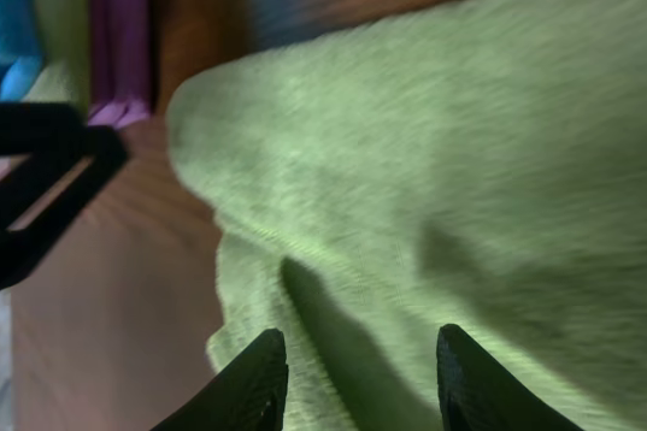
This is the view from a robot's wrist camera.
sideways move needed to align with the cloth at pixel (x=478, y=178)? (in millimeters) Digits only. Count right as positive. +33
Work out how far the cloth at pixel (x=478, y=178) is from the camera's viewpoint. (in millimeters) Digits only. 105
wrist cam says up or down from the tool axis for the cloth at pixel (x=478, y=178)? up
